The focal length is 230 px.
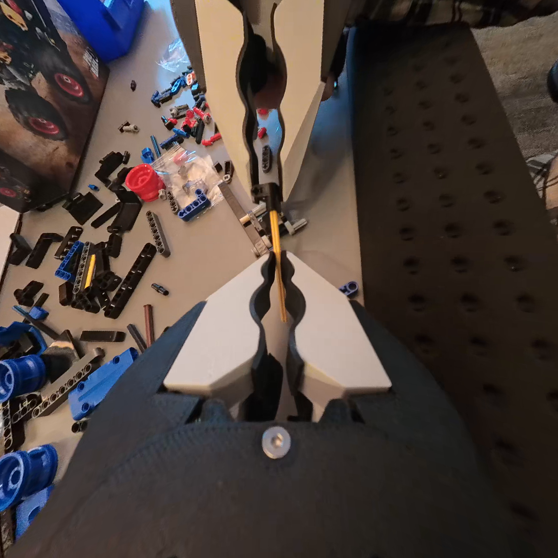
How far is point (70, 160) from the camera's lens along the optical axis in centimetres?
28.1

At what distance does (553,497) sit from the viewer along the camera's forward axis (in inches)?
3.58

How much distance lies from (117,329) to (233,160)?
164 mm

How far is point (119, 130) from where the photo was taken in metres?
0.305

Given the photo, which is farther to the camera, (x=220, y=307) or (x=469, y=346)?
(x=469, y=346)

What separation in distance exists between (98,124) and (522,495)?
51.2 cm

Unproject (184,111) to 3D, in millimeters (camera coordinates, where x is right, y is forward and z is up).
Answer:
(-114, 284, 203)

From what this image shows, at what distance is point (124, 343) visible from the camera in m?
0.189

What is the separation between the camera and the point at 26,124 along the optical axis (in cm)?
24.2

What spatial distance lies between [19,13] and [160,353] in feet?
1.432

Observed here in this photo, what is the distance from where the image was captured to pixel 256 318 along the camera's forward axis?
87 mm

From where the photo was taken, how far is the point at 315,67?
0.401 feet

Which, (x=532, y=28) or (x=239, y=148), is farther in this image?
(x=532, y=28)

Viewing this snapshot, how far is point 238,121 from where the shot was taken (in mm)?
134

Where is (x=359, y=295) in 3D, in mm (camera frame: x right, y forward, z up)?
(54, 156, -11)

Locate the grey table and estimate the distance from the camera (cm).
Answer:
(193,281), 19.4 cm

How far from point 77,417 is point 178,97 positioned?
1.165 feet

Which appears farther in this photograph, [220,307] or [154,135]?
[154,135]

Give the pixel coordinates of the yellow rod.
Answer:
(278, 265)
